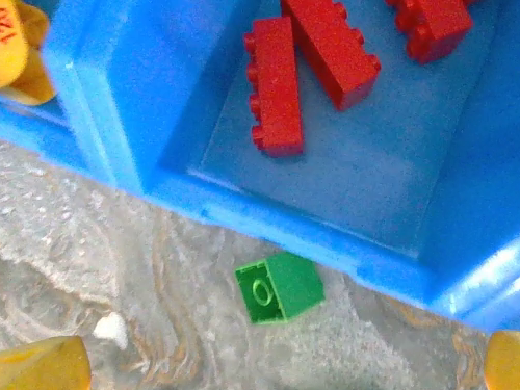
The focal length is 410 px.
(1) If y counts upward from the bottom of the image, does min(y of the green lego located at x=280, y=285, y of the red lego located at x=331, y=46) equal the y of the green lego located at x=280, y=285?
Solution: Yes.
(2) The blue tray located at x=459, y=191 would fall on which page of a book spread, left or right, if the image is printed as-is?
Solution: Right.
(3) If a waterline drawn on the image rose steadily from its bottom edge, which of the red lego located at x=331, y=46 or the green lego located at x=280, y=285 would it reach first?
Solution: The green lego.
